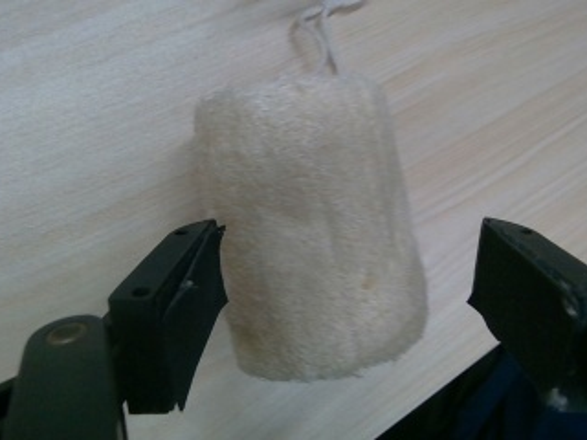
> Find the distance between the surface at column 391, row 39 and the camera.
approximately 6.4 inches
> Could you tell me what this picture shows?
A beige loofah sponge with a cord loop lies on a pale wood-grain surface, with black gripper fingers on either side of the view.
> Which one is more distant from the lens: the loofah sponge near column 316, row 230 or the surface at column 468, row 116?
the surface at column 468, row 116
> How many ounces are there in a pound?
There are 16 ounces in a pound.
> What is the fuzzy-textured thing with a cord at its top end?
It looks like a loofah sponge.
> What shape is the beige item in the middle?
It is roughly rectangular with rounded corners, a bit wider at the bottom.
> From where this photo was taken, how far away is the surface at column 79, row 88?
approximately 5.1 inches
